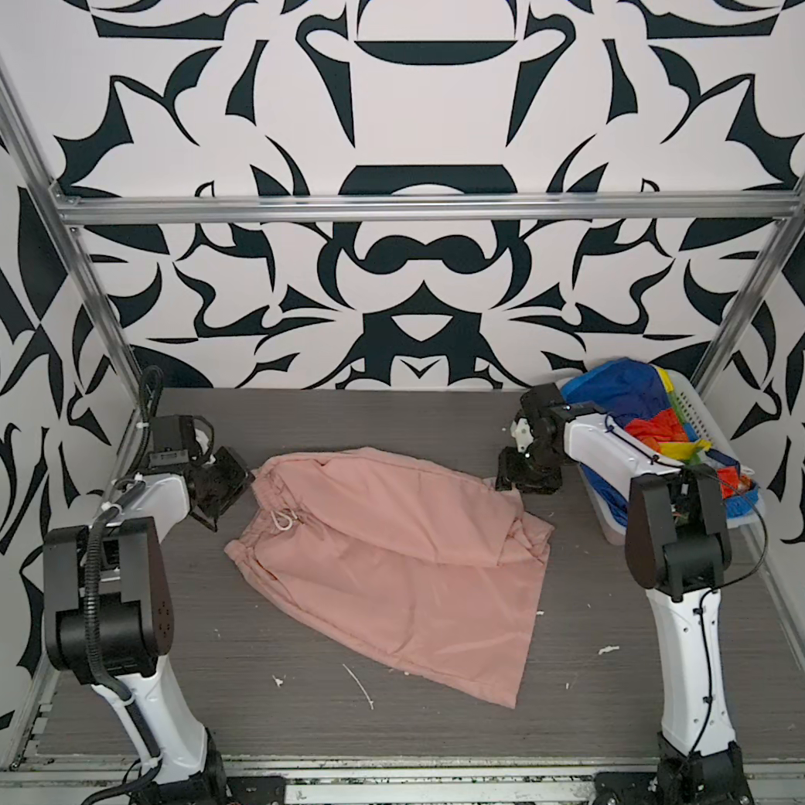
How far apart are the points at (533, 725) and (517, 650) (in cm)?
10.7
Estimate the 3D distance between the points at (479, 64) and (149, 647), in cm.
84.1
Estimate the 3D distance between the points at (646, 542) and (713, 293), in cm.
71.3
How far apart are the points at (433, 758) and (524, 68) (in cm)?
96.6
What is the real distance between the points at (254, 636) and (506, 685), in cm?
38.9
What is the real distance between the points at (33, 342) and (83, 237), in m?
0.22
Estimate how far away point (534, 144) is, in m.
0.90
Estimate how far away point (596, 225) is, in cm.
101.5
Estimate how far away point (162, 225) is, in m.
1.00
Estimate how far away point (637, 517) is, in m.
0.64
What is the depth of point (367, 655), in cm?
87.9
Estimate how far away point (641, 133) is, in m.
0.90
